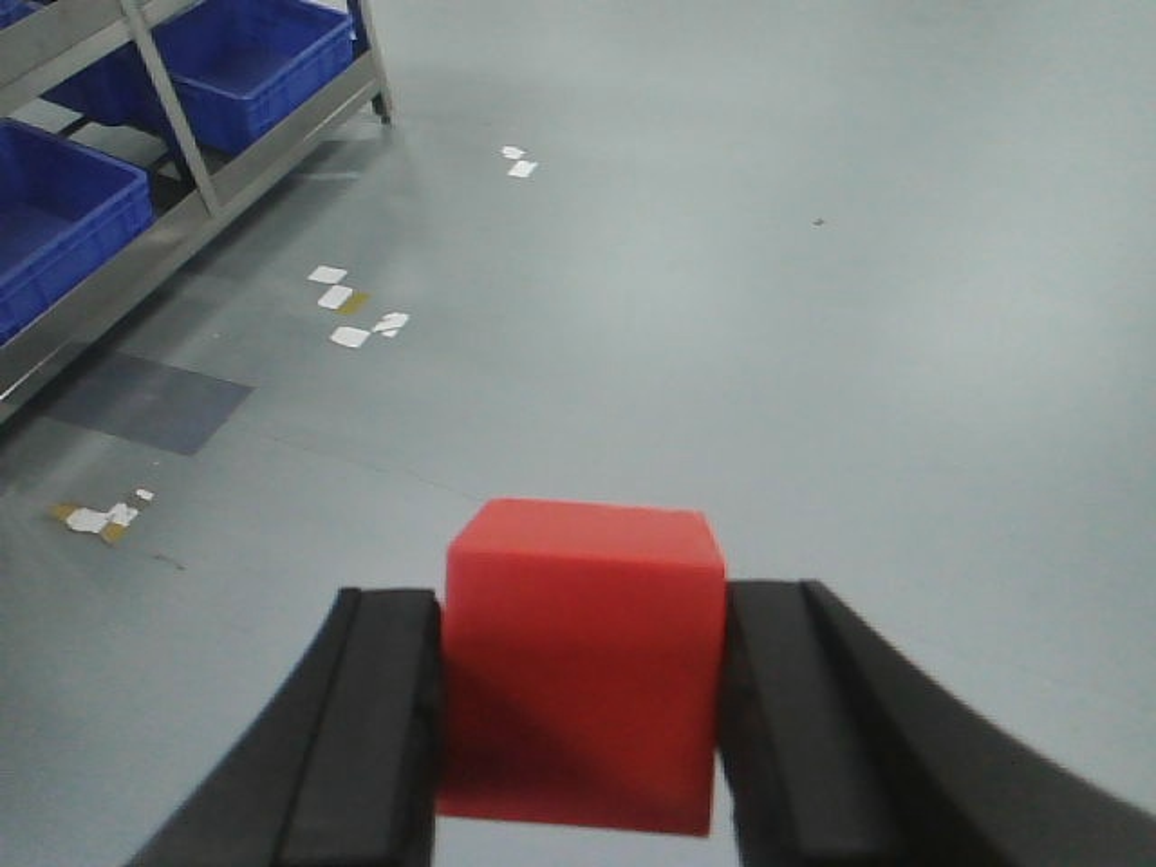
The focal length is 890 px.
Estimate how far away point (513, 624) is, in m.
0.125
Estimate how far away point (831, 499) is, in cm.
127.2
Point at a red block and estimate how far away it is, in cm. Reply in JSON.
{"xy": [582, 658], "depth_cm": 13.0}
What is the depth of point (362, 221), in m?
1.904
